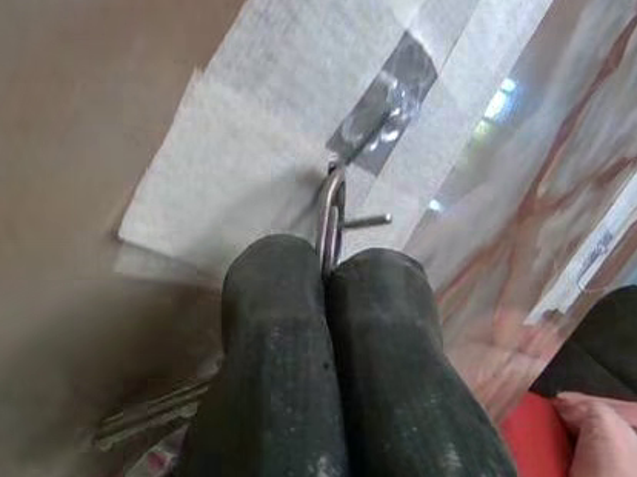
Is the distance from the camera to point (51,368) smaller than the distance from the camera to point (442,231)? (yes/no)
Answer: Yes
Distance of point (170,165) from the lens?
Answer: I'd say 86 mm.
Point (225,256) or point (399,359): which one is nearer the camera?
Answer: Point (399,359).
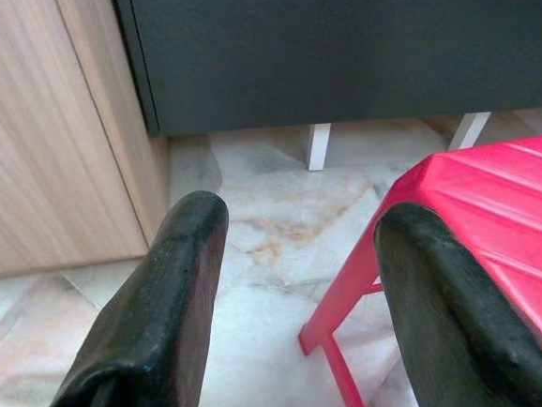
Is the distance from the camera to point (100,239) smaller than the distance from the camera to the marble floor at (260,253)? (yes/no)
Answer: Yes
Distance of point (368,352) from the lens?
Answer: I'd say 655 mm.
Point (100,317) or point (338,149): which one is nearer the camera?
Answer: Point (100,317).
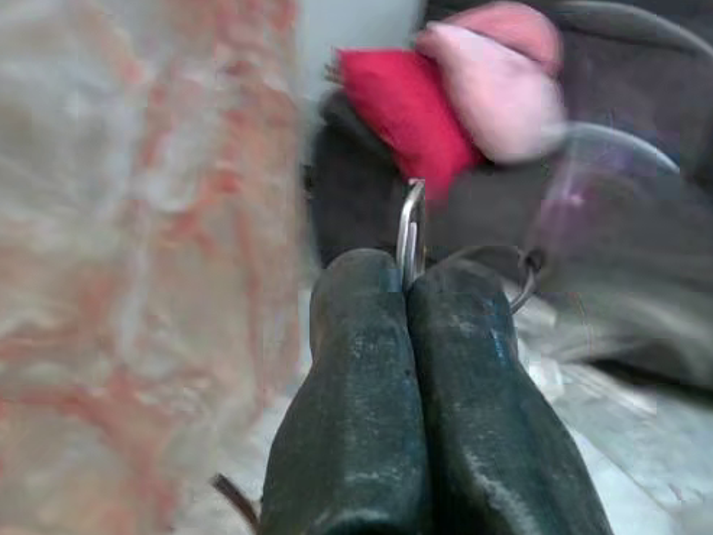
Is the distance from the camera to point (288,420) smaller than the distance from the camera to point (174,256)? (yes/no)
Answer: Yes
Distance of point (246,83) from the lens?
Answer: I'd say 657 mm.
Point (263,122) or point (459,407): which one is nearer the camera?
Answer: Point (459,407).
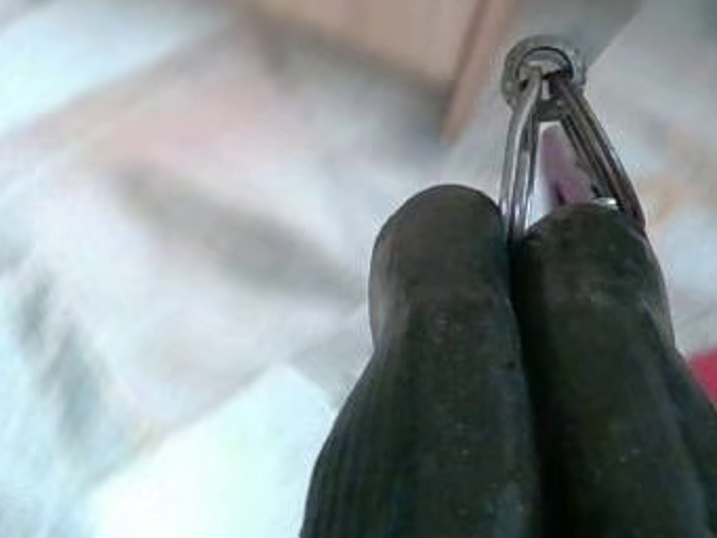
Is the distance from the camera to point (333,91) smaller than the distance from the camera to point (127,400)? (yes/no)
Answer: No
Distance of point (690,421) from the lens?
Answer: I'd say 59 mm.
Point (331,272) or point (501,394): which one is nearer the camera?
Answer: Point (501,394).
